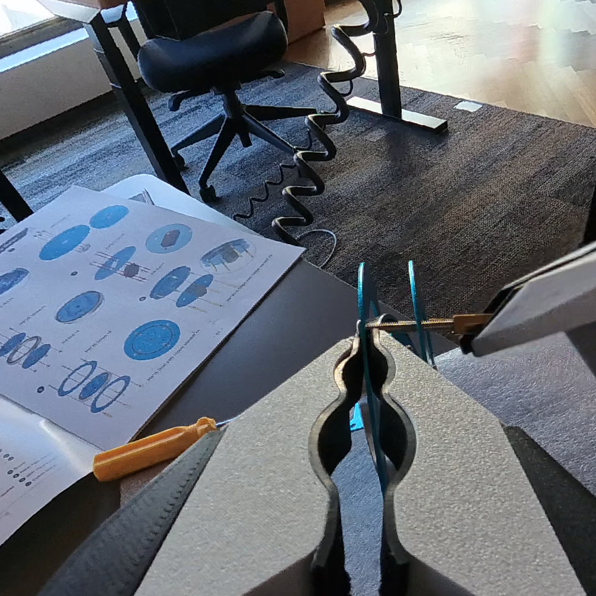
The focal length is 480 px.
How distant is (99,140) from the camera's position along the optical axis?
2.873 m

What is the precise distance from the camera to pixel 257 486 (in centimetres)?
8.0

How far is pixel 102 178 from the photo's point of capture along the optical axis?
2.503m

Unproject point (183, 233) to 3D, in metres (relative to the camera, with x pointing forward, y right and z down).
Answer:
(0.453, -0.093, -0.049)

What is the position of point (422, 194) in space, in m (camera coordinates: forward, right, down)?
(1.762, 0.466, -0.357)

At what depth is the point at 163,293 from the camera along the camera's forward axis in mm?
398

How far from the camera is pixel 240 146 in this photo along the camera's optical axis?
2.406 m

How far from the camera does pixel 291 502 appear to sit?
7.6cm

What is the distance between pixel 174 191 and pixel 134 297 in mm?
177

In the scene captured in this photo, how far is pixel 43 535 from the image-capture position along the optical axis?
26.1 cm

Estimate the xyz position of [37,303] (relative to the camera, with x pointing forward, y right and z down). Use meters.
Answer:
(0.422, -0.201, 0.011)

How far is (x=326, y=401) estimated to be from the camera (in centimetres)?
10.1

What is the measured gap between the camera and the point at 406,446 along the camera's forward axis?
0.291ft
